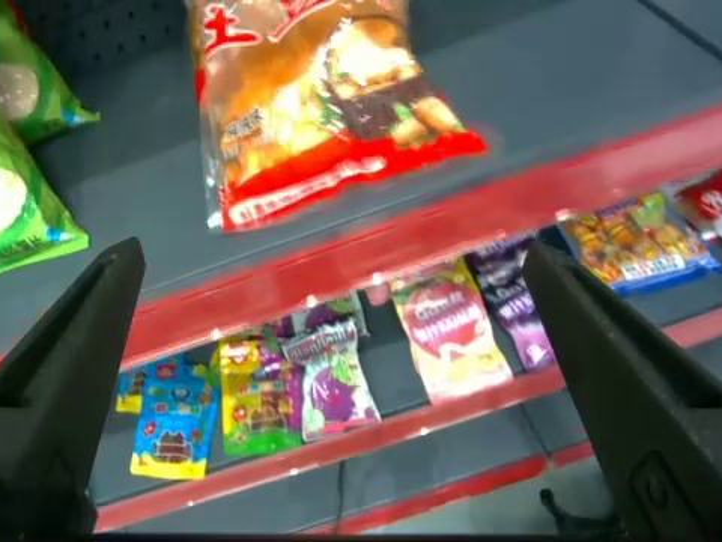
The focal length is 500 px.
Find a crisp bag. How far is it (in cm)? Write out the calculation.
Pixel: (328, 115)
Opposite edges: (202, 116), (440, 93)
Size in the image = sqrt((440 - 202)^2 + (116 - 93)^2) = 239 px
Physical size ≈ 15.4 cm
Distance from the camera = focal length * physical size / size in the image = 500 * 15.4 / 239 = 32.2 cm
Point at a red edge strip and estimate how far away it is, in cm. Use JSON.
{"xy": [393, 512], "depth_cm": 94.5}
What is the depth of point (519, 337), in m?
0.649
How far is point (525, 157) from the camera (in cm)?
30.7
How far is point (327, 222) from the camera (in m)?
0.316
